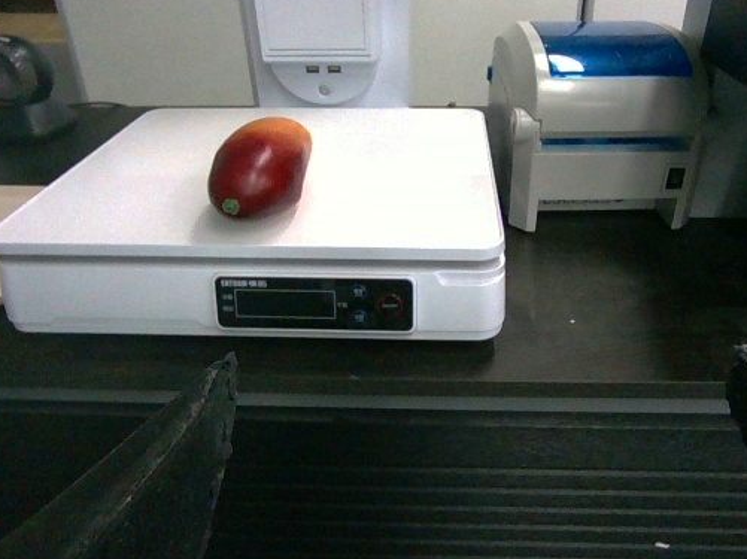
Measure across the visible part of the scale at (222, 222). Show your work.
Real size ≈ 35.1 cm
Endpoints: (5, 220), (501, 225)
Size in the image = √((501 − 5)² + (225 − 220)²) = 496 px
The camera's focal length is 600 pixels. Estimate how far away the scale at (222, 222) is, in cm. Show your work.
Depth = focal length × real size ÷ size in the image = 600 × 35.1 ÷ 496 = 42.5 cm
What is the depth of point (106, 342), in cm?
43.7
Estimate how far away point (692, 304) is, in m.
0.48
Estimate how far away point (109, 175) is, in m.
0.49
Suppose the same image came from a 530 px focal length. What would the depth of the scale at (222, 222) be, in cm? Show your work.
Depth = focal length × real size ÷ size in the image = 530 × 35.1 ÷ 496 = 37.5 cm
